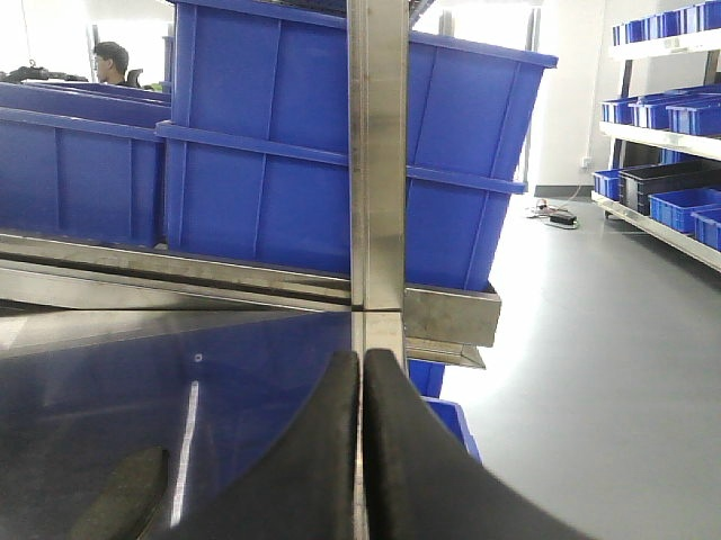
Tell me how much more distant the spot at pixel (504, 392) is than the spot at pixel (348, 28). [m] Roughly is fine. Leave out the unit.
1.5
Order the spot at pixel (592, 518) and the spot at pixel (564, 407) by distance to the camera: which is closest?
spot at pixel (592, 518)
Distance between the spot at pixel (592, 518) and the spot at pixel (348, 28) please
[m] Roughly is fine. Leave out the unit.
1.5
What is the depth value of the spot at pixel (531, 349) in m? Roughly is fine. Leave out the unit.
2.4
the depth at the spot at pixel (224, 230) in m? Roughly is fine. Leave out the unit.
0.7
